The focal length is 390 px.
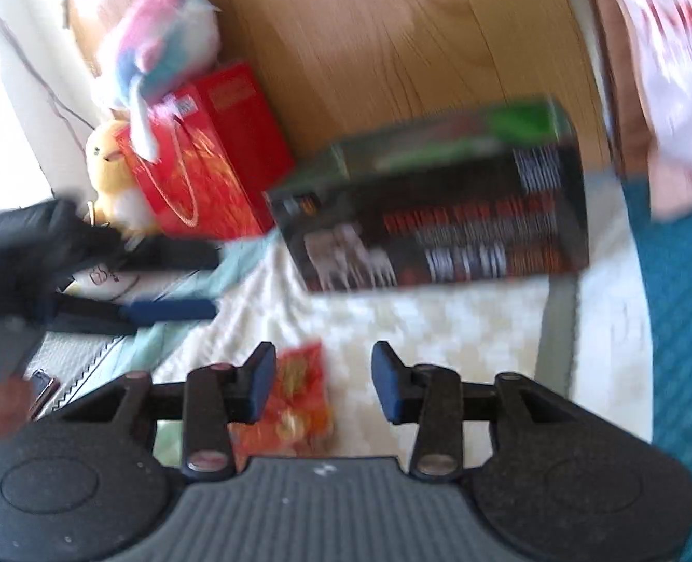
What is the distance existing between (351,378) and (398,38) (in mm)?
312

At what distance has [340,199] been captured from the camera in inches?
9.32

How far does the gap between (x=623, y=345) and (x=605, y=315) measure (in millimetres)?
23

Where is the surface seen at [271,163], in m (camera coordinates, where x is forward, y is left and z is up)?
(0.437, 0.087, 0.138)

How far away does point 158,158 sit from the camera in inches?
16.62

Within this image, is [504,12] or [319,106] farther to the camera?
[319,106]

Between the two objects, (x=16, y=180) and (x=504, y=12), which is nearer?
(x=504, y=12)

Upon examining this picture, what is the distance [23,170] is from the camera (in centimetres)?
60.3

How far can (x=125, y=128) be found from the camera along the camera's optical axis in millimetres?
421

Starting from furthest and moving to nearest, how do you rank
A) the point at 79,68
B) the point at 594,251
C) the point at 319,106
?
the point at 79,68 > the point at 319,106 > the point at 594,251

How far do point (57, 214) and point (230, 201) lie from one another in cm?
32.5

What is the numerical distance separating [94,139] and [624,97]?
66.2 cm

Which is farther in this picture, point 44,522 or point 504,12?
point 504,12

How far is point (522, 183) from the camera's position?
19.0 centimetres

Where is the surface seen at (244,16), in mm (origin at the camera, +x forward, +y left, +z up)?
(363, 114, 307)

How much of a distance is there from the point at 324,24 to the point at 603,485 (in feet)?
1.378

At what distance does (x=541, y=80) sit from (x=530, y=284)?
0.728 ft

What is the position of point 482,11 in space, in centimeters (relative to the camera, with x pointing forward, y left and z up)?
(26.7, -12.5, 23.5)

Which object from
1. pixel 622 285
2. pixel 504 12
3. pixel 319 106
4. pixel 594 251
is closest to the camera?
pixel 622 285

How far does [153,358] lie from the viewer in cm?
28.1

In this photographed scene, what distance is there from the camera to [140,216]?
0.509 meters

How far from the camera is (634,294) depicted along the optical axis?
160 millimetres

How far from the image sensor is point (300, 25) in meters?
0.347
